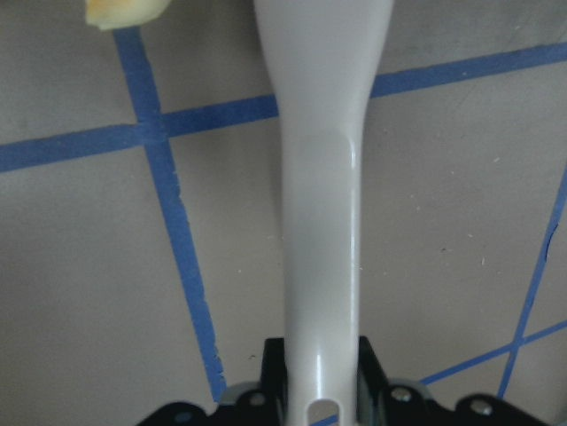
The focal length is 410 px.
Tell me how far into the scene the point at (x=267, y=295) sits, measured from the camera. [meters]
0.224 meters.
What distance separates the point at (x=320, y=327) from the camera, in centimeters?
12.4 centimeters.
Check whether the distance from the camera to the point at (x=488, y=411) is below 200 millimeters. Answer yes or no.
Yes.
